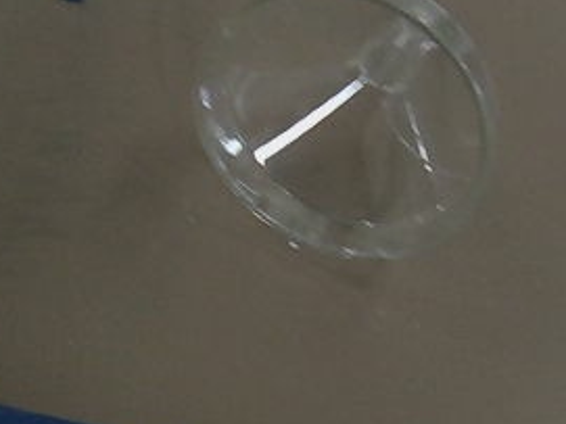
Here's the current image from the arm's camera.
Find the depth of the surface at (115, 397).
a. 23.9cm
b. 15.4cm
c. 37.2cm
c
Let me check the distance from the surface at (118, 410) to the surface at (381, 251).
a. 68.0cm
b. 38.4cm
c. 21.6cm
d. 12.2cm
d
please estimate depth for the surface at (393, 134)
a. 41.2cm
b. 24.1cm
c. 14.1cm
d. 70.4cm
a
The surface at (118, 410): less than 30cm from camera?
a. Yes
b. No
b
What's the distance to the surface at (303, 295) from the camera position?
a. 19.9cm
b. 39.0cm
b
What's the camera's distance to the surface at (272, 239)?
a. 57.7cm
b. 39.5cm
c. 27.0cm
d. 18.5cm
b
